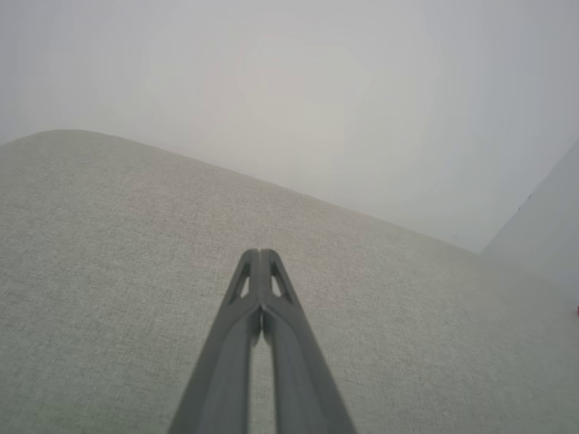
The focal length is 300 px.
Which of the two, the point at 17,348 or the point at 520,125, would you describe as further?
the point at 520,125

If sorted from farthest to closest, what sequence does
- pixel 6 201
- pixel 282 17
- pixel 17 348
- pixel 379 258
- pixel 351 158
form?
pixel 351 158 → pixel 282 17 → pixel 379 258 → pixel 6 201 → pixel 17 348

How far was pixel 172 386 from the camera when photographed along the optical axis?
0.180 m

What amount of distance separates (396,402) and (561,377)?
0.806ft

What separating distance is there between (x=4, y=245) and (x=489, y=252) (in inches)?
39.96

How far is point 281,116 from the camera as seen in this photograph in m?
0.649

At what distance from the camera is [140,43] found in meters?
0.570

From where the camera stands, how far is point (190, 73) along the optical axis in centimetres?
60.1

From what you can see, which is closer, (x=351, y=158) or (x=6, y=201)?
(x=6, y=201)

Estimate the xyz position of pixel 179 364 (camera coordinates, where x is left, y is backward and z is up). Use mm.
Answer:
(74, -191, -101)

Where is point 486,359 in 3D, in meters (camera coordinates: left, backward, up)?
(-0.204, -0.305, -0.147)

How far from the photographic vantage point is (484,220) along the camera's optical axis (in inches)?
31.34

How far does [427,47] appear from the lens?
59.4 centimetres

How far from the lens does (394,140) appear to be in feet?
2.248

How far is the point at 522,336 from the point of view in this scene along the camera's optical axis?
0.366m

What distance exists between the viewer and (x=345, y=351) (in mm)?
249

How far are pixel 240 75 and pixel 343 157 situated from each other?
0.949 feet

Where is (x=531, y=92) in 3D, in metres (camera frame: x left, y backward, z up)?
(-0.512, -0.644, 0.263)

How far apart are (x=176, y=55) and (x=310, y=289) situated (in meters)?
0.551

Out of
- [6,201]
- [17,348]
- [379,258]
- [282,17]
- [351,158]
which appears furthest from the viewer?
[351,158]

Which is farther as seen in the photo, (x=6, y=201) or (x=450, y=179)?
(x=450, y=179)

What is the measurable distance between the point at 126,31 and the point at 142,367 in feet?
2.098

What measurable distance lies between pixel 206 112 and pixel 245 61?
0.434 feet
